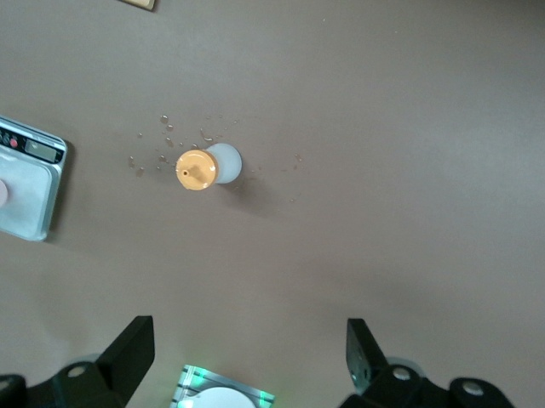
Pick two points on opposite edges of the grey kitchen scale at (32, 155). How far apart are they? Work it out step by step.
True span ≈ 20.3 cm
Opposite edges: (33, 128), (33, 240)
Span in pixels = 240 − 128 = 112 px
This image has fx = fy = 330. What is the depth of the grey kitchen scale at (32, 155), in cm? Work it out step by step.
Depth = focal length × true span ÷ span in pixels = 330 × 20.3 ÷ 112 = 59.8 cm
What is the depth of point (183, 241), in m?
0.620
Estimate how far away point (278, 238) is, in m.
0.607
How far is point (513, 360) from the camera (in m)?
0.619
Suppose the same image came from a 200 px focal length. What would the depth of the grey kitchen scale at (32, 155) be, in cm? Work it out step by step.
Depth = focal length × true span ÷ span in pixels = 200 × 20.3 ÷ 112 = 36.2 cm
